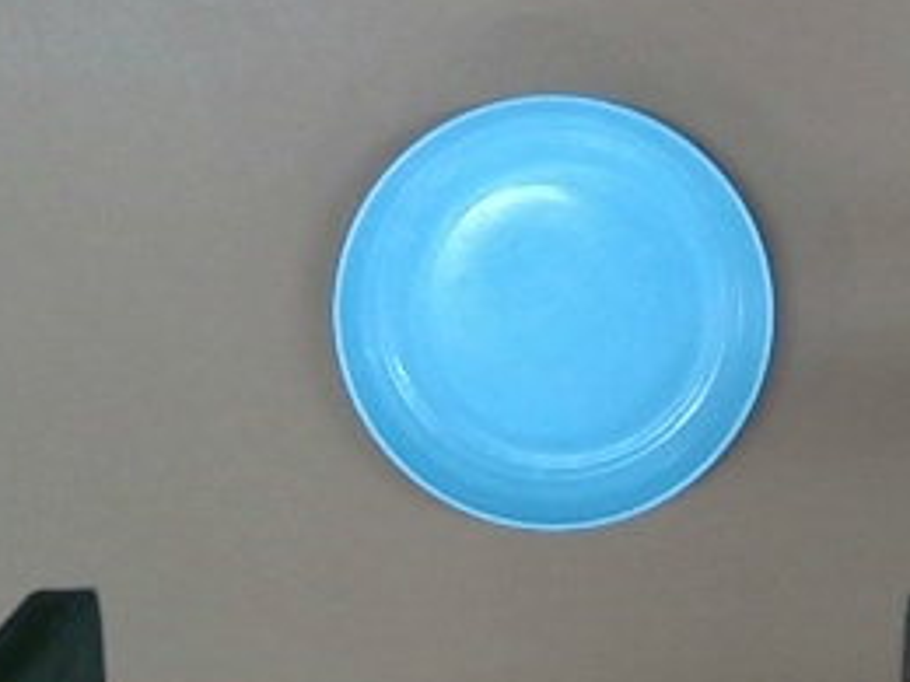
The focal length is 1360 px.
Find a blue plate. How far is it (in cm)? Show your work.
Pixel: (551, 278)
Endpoints: (337, 311), (771, 311)
Apparent size = 771 − 337 = 434 px
Physical size ≈ 19.8 cm
Distance = focal length × physical size / apparent size = 1360 × 19.8 / 434 = 62.0 cm
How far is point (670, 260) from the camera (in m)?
0.636
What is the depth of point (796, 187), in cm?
64.0
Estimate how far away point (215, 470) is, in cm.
64.5
